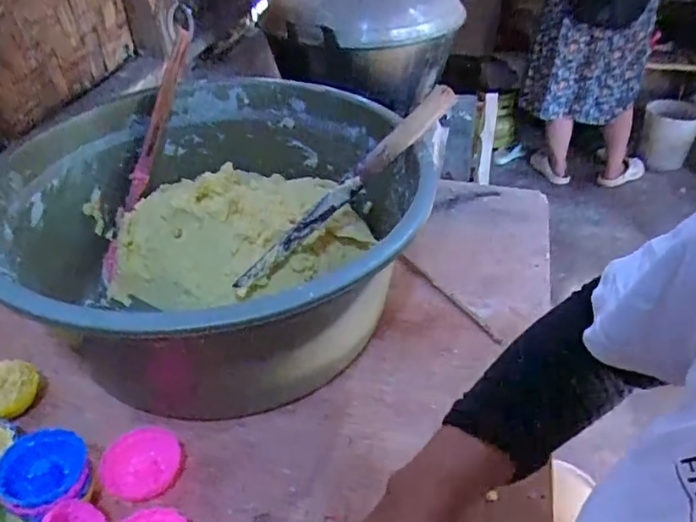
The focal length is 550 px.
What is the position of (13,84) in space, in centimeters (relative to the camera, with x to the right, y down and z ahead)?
(-53.9, -28.6, 87.5)

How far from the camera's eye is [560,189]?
2046mm

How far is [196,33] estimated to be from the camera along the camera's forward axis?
3.936ft

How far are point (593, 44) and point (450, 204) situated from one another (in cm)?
118.2

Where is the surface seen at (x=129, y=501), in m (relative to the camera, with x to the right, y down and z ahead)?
(-0.173, 0.190, 0.424)

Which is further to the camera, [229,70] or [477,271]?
[229,70]

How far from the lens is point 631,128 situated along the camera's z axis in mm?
1907

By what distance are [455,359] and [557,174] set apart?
5.636 feet

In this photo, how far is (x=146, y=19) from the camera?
106.3cm

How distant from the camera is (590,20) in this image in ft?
4.995

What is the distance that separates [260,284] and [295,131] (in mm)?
219

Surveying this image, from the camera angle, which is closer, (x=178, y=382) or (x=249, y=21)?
(x=178, y=382)

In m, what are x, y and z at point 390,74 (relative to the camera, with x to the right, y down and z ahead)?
(0.085, -0.371, 1.093)

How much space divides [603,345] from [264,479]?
0.285 m

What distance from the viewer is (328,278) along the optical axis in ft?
1.258

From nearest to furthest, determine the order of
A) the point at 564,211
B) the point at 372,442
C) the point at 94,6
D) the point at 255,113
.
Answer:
the point at 372,442 < the point at 255,113 < the point at 94,6 < the point at 564,211

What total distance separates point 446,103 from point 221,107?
0.275 meters

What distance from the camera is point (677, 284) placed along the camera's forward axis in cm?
28.8

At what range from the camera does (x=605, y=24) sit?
1.544 m

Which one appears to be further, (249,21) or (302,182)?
(249,21)

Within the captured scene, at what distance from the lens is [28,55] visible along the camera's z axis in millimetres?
885

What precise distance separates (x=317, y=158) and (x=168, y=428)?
34.3 cm

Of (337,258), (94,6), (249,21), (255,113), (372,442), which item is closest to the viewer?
(372,442)
